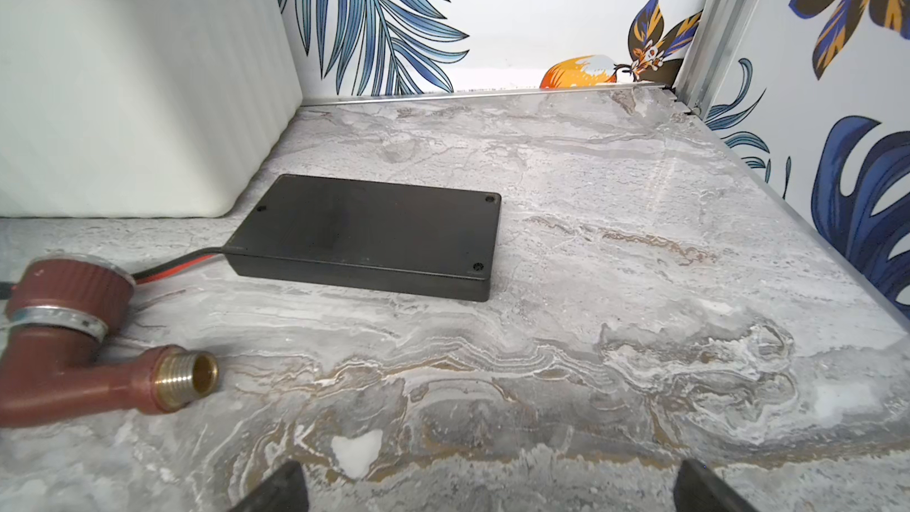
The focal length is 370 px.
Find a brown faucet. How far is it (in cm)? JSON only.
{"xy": [56, 393], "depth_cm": 15.2}
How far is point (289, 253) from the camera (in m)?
0.20
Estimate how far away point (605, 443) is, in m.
0.17
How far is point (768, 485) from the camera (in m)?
0.16
